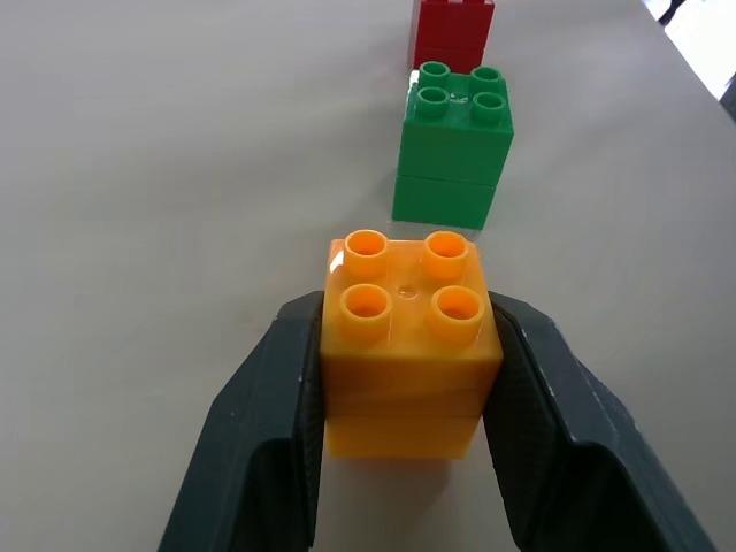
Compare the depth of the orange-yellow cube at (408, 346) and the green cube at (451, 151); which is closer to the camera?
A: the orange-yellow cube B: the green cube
A
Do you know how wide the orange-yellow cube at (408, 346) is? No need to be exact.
0.03 m
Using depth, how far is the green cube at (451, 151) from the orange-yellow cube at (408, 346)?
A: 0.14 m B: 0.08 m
B
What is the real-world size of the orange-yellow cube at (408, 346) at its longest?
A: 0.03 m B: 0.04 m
B
